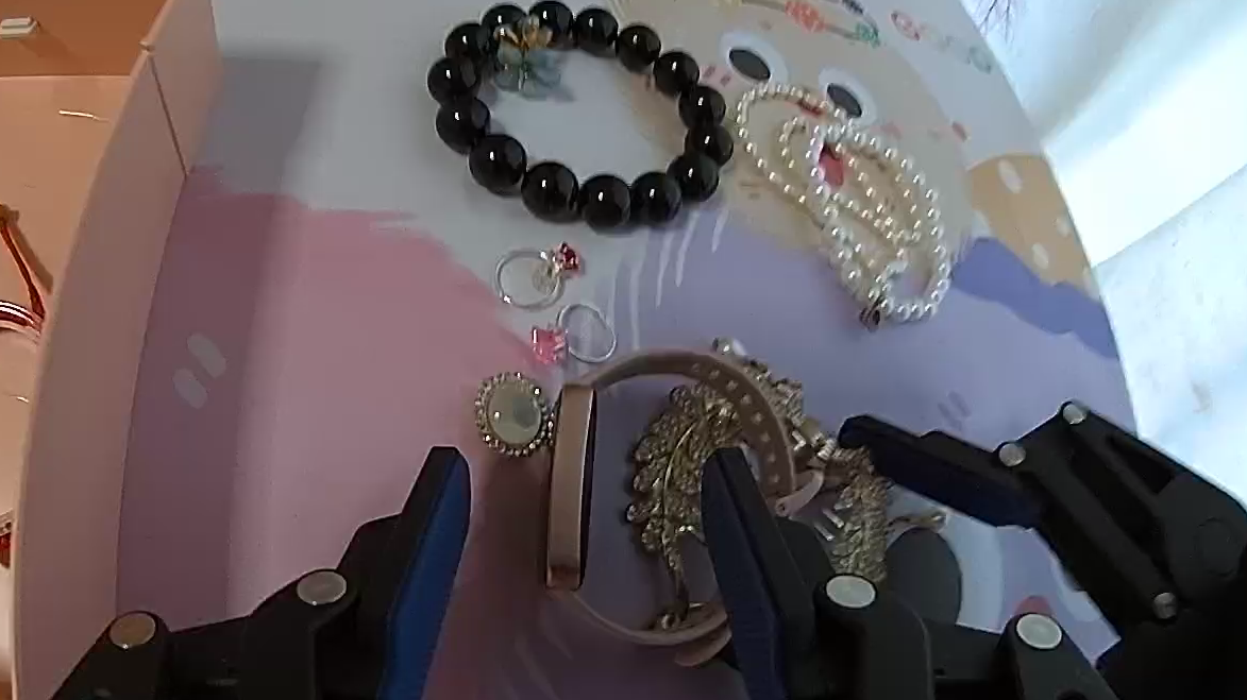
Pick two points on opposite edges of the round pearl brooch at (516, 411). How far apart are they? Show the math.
Actual size ≈ 2.0 cm
Opposite edges: (516, 372), (516, 456)
Size in the image = 456 - 372 = 84 px
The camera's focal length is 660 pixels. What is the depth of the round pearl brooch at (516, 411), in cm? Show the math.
Distance = focal length · actual size / size in the image = 660 · 2.0 / 84 = 15.7 cm
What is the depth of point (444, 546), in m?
0.095
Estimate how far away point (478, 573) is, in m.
0.136
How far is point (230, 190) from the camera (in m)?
0.154
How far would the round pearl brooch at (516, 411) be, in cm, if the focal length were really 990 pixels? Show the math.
Distance = focal length · actual size / size in the image = 990 · 2.0 / 84 = 23.6 cm
